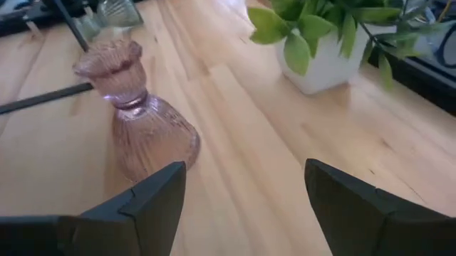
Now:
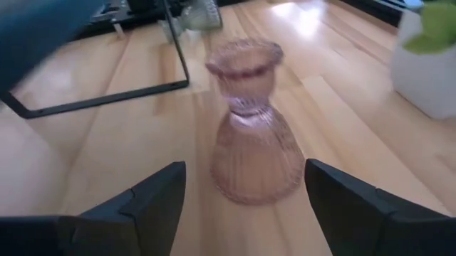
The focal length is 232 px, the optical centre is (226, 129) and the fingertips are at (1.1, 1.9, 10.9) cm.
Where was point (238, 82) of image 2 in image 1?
[111, 79]
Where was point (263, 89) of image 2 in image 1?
[137, 81]
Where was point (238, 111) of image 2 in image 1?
[119, 105]
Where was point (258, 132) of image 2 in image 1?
[146, 120]
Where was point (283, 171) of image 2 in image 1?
[177, 148]
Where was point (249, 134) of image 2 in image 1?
[138, 123]
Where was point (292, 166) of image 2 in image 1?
[184, 142]
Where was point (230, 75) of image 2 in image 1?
[102, 74]
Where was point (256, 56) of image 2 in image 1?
[121, 53]
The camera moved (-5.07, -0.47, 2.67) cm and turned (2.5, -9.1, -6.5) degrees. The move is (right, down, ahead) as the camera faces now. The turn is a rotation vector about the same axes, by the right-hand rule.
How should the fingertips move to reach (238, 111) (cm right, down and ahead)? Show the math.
Same point in image 1: (119, 105)
Lens distortion: small
Corrected for the turn = (119, 105) rotated by (-2.5, 9.1, 6.5) degrees = (164, 107)
Parallax in x = 164 - 238 = -74 px
Pixels from centre = 164 - 226 = -62 px
Depth = (focal length * move right - pixels from centre * move ahead) / parallax = (232 * (-5.07) - (-62) * 2.67) / (-74) = (-1176.24 - (-165.54)) / (-74) = -1010.7 / (-74) = 13.7 cm
Right of the camera = (x - centre x) * depth / focal length = (238 - 226) * 13.7 / 232 = 0.7 cm
Down from the camera = (y - centre y) * depth / focal length = (111 - 129) * 13.7 / 232 = -1.1 cm
Offset = (right, down, depth) - fingertips = (0.7, -1.1, 13.7) - (1.1, 1.9, 10.9) = (-0.4, -3.0, 2.8) cm
Would closing now pinch that exact spot? no
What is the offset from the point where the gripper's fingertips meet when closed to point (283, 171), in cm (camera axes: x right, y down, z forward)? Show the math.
Same point in image 1: (177, 148)
Lens distortion: small
Corrected for the turn = (177, 148) rotated by (-2.5, 9.1, 6.5) degrees = (212, 154)
Parallax in x = 212 - 283 = -71 px
Pixels from centre = 212 - 226 = -14 px
Depth = (focal length * move right - pixels from centre * move ahead) / parallax = (232 * (-5.07) - (-14) * 2.67) / (-71) = (-1176.24 - (-37.38)) / (-71) = -1138.86 / (-71) = 16.0 cm
Right of the camera = (x - centre x) * depth / focal length = (283 - 226) * 16.0 / 232 = 3.9 cm
Down from the camera = (y - centre y) * depth / focal length = (171 - 129) * 16.0 / 232 = 2.9 cm
Offset = (right, down, depth) - fingertips = (3.9, 2.9, 16.0) - (1.1, 1.9, 10.9) = (2.8, 1.0, 5.1) cm
Would closing now pinch that exact spot? no
